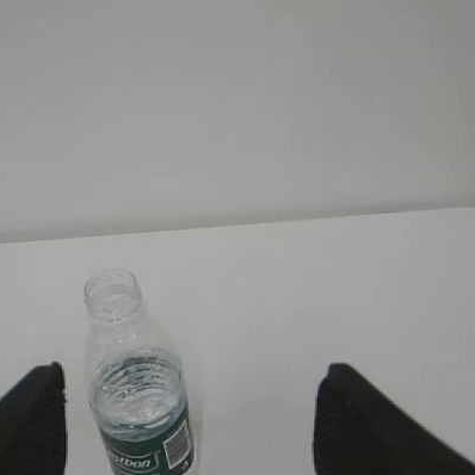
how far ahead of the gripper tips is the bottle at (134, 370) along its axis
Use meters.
The bottle at (134, 370): 0.185 m.

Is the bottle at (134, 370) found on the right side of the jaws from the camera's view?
nope

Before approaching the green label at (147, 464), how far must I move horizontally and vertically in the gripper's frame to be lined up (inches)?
Shift 0.8 in left and 7.3 in down.

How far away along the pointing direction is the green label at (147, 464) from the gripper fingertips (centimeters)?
17.5 cm from the fingertips.

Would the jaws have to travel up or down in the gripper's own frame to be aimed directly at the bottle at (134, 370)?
Move down.

